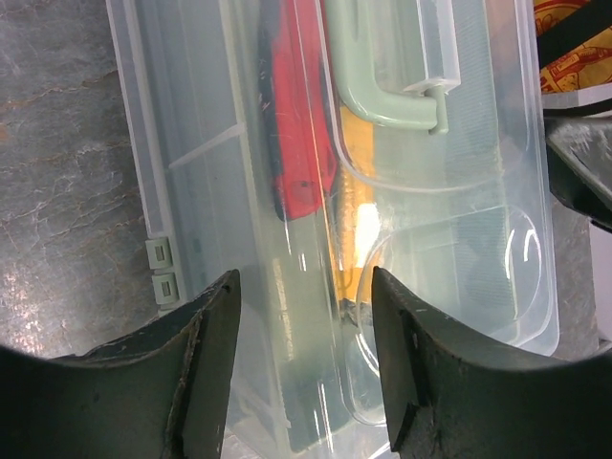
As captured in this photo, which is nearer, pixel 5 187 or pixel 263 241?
pixel 263 241

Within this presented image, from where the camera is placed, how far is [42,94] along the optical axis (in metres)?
0.27

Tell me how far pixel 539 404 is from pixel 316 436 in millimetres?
130

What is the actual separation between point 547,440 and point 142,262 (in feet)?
1.00

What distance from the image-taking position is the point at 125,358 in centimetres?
6.7

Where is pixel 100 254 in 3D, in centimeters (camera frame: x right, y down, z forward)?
(-16.2, 1.9, 28.6)

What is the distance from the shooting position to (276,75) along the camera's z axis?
5.54 inches

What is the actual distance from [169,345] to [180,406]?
14 mm

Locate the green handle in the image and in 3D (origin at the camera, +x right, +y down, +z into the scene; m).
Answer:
[360, 91], at (0.019, -0.054, 0.145)

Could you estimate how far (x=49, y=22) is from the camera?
0.27m

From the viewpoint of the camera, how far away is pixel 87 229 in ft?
0.92

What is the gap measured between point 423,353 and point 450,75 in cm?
13.8

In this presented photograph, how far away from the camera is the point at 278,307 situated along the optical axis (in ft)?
0.48

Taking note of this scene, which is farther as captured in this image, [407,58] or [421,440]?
[407,58]

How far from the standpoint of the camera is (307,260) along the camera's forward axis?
0.15 meters

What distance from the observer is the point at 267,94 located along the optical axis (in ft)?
0.46

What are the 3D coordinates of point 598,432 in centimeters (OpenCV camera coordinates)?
(2.9, 2.0, 3.7)

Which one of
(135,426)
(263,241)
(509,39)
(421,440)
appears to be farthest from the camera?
(509,39)
